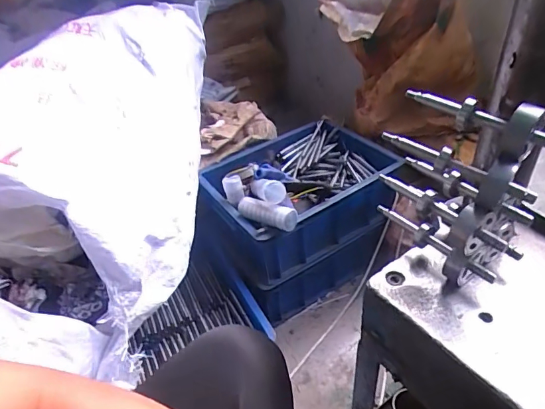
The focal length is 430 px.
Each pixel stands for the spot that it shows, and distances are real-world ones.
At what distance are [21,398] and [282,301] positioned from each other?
0.676m

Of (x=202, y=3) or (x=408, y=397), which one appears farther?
(x=202, y=3)

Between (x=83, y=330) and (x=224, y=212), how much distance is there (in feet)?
1.214

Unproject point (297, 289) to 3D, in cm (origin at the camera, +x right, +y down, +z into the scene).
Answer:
(5.6, 19.6, 97.5)

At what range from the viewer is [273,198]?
0.833 m

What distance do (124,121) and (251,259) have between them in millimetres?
408

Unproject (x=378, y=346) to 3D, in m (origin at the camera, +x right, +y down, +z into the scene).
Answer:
(0.134, 0.180, 0.538)

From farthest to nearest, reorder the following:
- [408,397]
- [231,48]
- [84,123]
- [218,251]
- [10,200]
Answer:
[231,48]
[218,251]
[84,123]
[408,397]
[10,200]

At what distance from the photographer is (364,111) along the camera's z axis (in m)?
1.167

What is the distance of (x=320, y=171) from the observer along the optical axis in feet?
3.497

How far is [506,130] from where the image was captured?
16.03 inches

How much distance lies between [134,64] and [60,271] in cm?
44.3

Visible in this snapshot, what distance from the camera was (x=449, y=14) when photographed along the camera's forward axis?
93.9 cm

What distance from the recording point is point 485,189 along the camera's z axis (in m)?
0.420

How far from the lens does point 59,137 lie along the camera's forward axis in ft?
3.035

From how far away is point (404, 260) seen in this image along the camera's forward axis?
20.91 inches

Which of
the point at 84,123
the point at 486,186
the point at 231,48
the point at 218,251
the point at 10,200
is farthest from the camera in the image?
the point at 231,48

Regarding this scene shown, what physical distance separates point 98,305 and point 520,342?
0.598 metres

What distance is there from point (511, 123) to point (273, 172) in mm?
548

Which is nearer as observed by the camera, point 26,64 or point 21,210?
point 21,210

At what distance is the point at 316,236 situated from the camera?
3.044 feet

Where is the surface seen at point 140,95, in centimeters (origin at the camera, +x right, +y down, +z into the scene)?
(-27.3, -22.4, 88.1)

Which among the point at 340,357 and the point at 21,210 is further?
the point at 340,357
